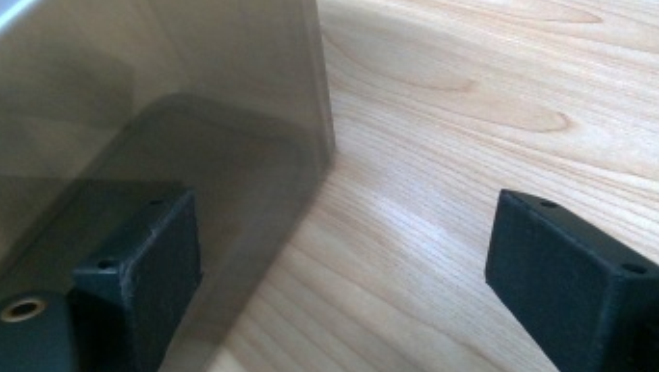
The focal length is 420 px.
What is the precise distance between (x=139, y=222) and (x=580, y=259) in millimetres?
81

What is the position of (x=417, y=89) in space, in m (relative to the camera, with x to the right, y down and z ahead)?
(0.040, -0.044, 0.196)

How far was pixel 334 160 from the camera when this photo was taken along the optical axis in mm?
181

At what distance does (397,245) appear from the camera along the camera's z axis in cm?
15.3

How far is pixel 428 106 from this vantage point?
0.19m

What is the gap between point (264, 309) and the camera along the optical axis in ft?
0.49

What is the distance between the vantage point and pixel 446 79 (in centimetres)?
19.6

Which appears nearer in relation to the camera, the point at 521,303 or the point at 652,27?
the point at 521,303

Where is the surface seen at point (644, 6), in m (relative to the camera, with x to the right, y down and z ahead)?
(0.140, -0.080, 0.198)

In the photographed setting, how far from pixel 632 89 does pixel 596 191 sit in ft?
0.17

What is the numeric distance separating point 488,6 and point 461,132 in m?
0.08

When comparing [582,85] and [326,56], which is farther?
[326,56]

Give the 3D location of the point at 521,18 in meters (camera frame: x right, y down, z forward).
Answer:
(0.092, -0.081, 0.210)

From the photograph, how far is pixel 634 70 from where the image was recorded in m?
0.18

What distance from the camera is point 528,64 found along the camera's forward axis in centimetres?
19.1

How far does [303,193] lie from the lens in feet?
0.57

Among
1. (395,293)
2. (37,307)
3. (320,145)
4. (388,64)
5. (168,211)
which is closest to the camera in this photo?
(37,307)

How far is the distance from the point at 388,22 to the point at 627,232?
5.90 inches

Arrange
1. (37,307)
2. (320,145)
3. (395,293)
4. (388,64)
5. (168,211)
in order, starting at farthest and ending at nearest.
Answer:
(388,64) > (320,145) > (395,293) > (168,211) > (37,307)

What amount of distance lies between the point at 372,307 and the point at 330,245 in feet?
0.09

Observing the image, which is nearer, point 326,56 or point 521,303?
point 521,303

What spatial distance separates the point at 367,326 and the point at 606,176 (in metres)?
0.10

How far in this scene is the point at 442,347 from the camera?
5.15 inches
